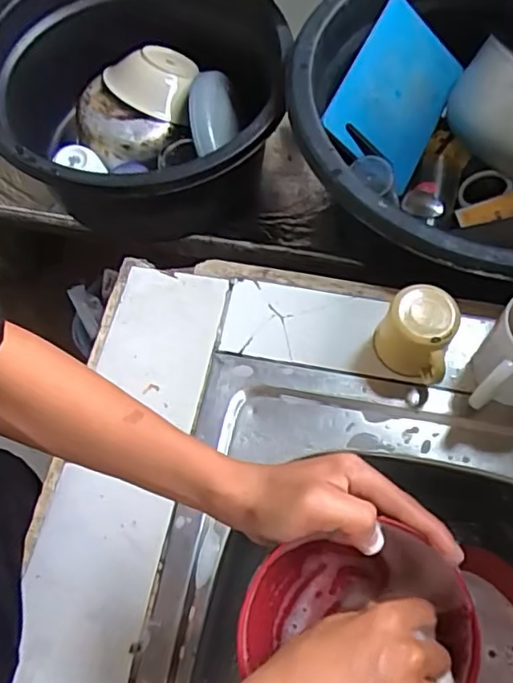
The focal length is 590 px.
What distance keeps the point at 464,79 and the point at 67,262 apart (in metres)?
0.832

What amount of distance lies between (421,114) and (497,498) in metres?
0.539

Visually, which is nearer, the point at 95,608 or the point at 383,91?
the point at 95,608

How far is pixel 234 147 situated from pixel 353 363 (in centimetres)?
30.9

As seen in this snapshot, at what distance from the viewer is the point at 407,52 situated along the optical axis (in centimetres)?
82.9

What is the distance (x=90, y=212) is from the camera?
2.927ft

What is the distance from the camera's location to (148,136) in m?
0.899

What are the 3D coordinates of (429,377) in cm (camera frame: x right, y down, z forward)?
(17.7, 3.7, 60.1)

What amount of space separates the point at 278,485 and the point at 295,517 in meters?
0.025

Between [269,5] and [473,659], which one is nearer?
[473,659]

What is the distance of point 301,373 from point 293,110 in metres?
0.333

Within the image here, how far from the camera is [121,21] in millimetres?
928

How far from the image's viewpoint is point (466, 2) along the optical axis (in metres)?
0.849

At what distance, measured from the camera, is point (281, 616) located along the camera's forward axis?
393 millimetres

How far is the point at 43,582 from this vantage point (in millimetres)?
522

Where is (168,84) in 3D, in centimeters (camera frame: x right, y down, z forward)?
(-13.0, -38.1, 90.5)

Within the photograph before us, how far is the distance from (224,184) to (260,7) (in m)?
0.251

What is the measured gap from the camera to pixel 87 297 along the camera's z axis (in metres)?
1.263

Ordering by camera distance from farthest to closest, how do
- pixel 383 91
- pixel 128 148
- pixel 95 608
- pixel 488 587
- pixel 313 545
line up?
pixel 128 148 → pixel 383 91 → pixel 488 587 → pixel 95 608 → pixel 313 545

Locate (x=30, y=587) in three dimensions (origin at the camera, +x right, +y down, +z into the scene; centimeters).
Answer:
(-19.9, 21.8, 51.9)

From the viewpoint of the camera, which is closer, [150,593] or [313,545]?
[313,545]

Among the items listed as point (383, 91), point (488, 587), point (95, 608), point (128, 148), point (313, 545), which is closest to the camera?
point (313, 545)

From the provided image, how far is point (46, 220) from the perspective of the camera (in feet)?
3.116
